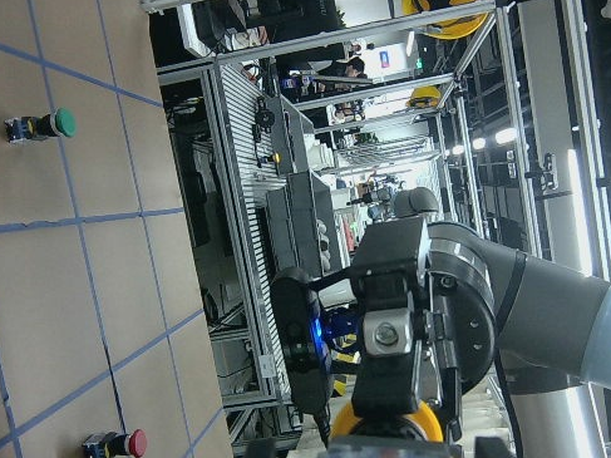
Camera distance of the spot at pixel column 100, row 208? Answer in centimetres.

It's 98.9 centimetres away.

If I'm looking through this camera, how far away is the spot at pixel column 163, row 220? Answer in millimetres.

About 1246 millimetres.

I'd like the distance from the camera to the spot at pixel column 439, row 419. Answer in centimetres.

Roughly 25.0 centimetres from the viewpoint.

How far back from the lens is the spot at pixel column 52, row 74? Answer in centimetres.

91.6 centimetres or so.

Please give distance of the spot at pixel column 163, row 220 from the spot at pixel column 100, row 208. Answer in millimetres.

Roughly 261 millimetres in a straight line.

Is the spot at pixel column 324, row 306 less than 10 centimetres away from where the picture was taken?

No.

